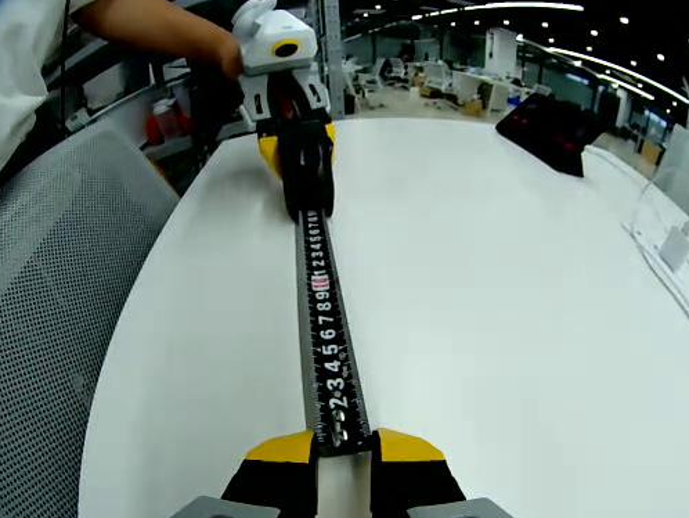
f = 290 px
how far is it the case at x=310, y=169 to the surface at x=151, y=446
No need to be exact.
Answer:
It comes to 23 centimeters.
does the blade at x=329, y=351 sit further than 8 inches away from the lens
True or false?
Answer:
false
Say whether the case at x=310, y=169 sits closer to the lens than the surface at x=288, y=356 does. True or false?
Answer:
false
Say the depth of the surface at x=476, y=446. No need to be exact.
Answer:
Somewhere near 11 centimeters.
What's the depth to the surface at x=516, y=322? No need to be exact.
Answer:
Looks like 17 centimeters.
